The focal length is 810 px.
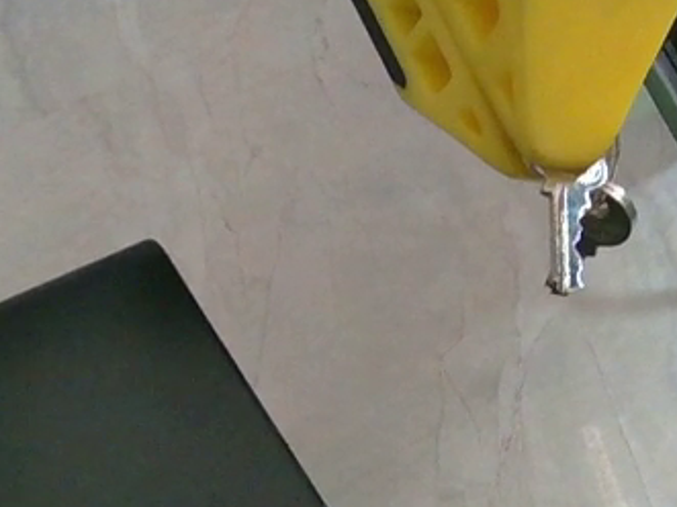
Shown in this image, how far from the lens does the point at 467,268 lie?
390 mm

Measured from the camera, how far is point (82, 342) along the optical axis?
0.160 meters

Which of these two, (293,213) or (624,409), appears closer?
(624,409)

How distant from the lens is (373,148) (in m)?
0.435

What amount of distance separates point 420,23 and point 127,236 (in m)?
0.270

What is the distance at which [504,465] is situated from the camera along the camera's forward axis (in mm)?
331

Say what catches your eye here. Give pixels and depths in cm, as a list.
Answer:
- key (569, 238): 13.0 cm

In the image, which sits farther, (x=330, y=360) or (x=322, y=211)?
(x=322, y=211)

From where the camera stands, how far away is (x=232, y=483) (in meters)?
0.141

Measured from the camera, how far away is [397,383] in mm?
352

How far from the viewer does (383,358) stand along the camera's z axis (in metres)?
0.359

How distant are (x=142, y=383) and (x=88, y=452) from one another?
1.7cm

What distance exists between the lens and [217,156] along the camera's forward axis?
429 millimetres

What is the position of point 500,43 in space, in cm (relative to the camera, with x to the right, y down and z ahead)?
(2.7, -3.4, 13.6)

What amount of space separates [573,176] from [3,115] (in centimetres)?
38.2

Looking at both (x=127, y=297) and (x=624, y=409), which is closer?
(x=127, y=297)

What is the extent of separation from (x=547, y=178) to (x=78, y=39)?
1.330 feet

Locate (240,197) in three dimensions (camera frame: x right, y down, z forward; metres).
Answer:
(-0.050, -0.028, 0.413)
